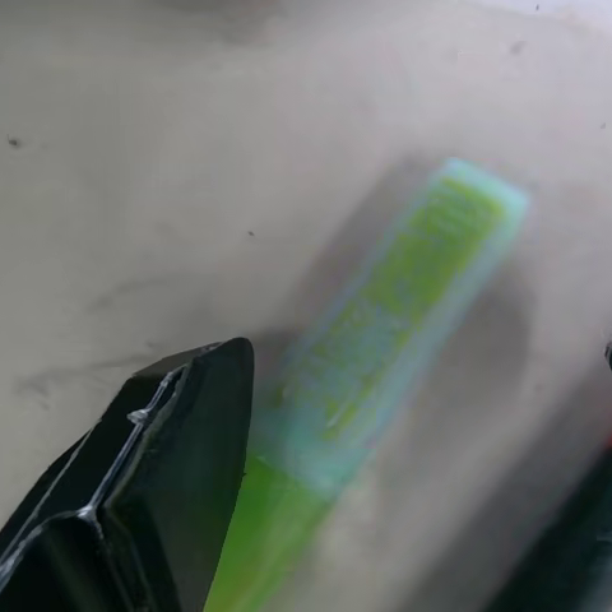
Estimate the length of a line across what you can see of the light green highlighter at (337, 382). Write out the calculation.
True size ~ 2.4 cm
Edges: (289, 350), (390, 419)
Apparent size = sqrt((390 - 289)**2 + (419 - 350)**2) = 122 px
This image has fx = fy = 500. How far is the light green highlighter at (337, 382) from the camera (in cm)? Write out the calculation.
Distance from the camera = focal length * true size / apparent size = 500 * 2.4 / 122 = 9.8 cm
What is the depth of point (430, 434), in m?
0.10
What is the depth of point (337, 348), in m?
0.10
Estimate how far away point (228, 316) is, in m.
0.10
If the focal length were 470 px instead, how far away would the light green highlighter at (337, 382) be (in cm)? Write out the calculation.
Distance from the camera = focal length * true size / apparent size = 470 * 2.4 / 122 = 9.2 cm
